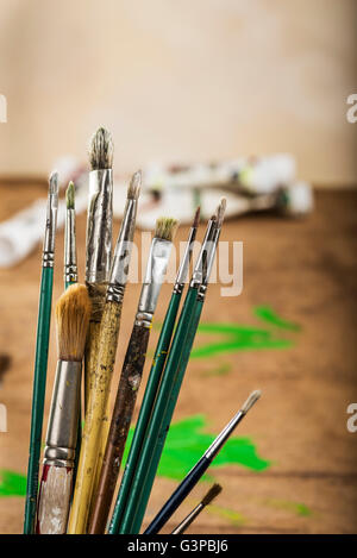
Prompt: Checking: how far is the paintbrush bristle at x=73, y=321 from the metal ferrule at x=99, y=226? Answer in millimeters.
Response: 50 mm

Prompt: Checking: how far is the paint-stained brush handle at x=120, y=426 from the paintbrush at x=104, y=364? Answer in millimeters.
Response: 29 mm

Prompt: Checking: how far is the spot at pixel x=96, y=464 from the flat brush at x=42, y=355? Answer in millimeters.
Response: 58 mm

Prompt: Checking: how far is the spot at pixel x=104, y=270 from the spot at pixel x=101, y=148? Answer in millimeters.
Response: 58 mm

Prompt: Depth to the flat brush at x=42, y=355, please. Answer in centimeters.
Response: 47.2 cm

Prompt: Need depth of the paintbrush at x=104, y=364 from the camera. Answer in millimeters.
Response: 451 mm

